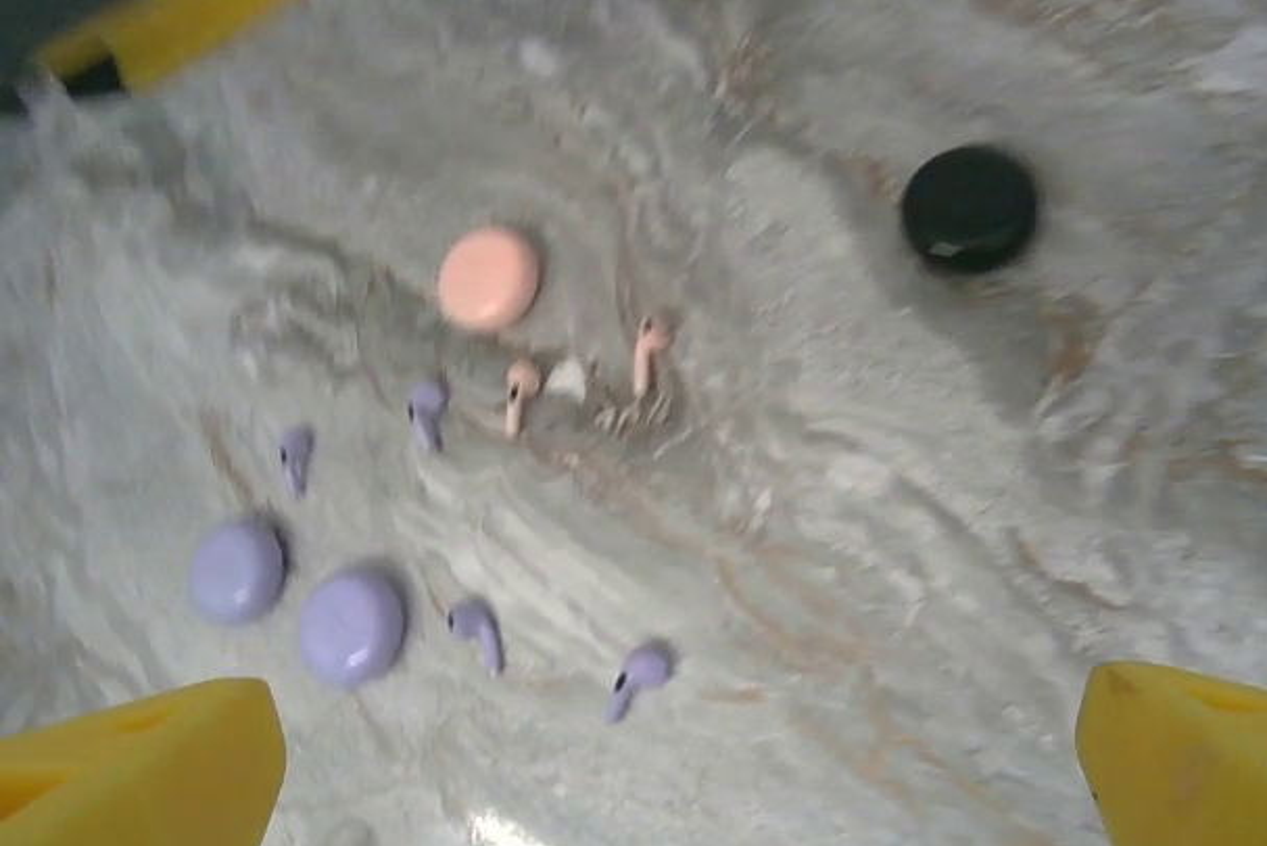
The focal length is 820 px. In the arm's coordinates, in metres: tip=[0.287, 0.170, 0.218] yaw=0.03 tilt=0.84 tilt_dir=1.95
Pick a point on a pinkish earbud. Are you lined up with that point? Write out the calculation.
Pinkish earbud: at (656, 335)
Where the gripper would land, going straight down: (901, 687)
Gap right in the picture ≈ -0.083 m
Gap up in the picture ≈ 0.141 m
Picture right, in the arm's axes = (cos(yaw), sin(yaw)) = (cos(0.03), sin(0.03)) = (1.000, 0.030)
Picture up, in the arm's axes = (-sin(yaw), cos(yaw)) = (-0.030, 1.000)
Move = gap right * picture right + gap up * picture up = -0.083 * (1.000, 0.030) + 0.141 * (-0.030, 1.000) = (-0.087, 0.139) m
Goal = tip + move = (0.287, 0.170) + (-0.087, 0.139) = (0.200, 0.309) m
Distance to move = sqrt((-0.087)^2 + 0.139^2) = 0.164 m
Lined up (within 0.02 m)? 0.164 >= 0.02, so no
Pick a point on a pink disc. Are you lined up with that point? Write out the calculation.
Pink disc: at (489, 272)
Where the gripper would land, going straight down: (901, 687)
Gap right in the picture ≈ -0.159 m
Gap up in the picture ≈ 0.180 m
Picture right, in the arm's axes = (cos(yaw), sin(yaw)) = (cos(0.03), sin(0.03)) = (1.000, 0.030)
Picture up, in the arm's axes = (-sin(yaw), cos(yaw)) = (-0.030, 1.000)
Move = gap right * picture right + gap up * picture up = -0.159 * (1.000, 0.030) + 0.180 * (-0.030, 1.000) = (-0.164, 0.175) m
Goal = tip + move = (0.287, 0.170) + (-0.164, 0.175) = (0.123, 0.345) m
Distance to move = sqrt((-0.164)^2 + 0.175^2) = 0.240 m
Lined up (within 0.02 m)? 0.240 >= 0.02, so no
